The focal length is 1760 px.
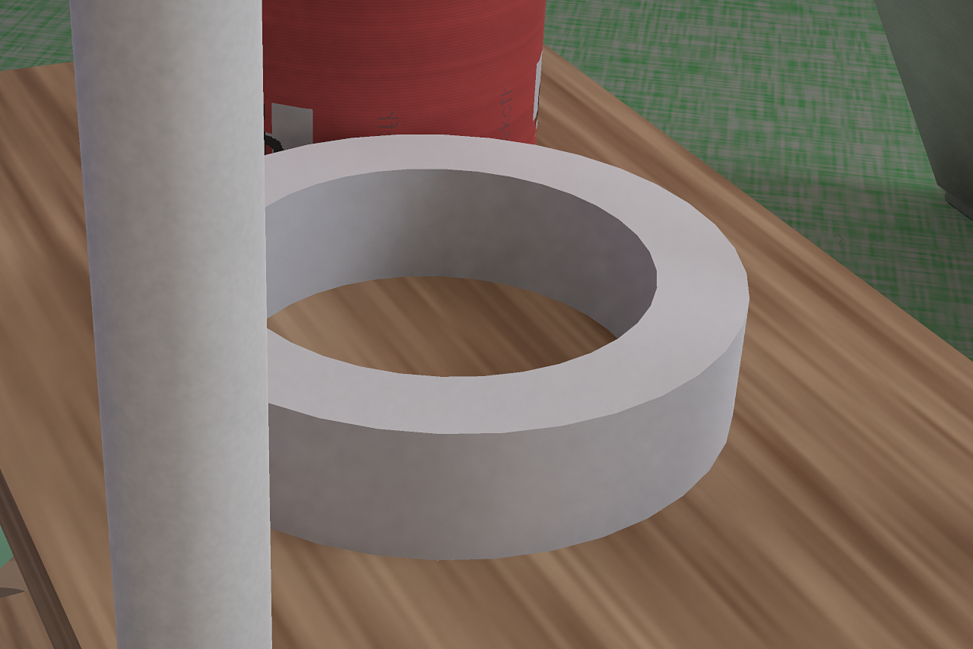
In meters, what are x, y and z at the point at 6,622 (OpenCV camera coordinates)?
(-0.137, 0.085, 0.503)

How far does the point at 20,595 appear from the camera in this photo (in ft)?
1.684

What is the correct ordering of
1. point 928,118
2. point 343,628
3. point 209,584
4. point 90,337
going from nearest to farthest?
point 209,584 → point 343,628 → point 90,337 → point 928,118

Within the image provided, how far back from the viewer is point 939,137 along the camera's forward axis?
2.533 feet

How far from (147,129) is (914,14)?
608 mm

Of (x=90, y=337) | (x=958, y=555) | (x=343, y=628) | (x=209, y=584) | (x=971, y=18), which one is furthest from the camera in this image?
(x=971, y=18)

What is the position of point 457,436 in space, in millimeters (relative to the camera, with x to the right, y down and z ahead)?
(-4, 17, 266)

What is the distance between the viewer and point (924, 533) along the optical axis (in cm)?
29.0

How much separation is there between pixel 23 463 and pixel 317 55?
10.3 cm

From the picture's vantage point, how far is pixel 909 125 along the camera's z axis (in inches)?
34.87

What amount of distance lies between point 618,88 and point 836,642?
0.664 metres

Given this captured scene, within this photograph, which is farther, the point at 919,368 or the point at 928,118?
the point at 928,118

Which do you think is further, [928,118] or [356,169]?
[928,118]

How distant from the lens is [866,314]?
1.156ft

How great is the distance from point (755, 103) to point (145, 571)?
0.755m

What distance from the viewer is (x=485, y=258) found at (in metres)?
0.354

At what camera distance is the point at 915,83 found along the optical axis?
0.758m

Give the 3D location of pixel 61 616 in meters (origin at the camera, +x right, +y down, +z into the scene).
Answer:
(-0.064, 0.044, 0.267)

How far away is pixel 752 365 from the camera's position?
0.333 metres

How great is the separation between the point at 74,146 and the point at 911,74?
0.455m

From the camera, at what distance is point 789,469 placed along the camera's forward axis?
30.4 centimetres

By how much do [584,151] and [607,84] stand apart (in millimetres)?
508

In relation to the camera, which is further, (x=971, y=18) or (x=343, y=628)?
(x=971, y=18)
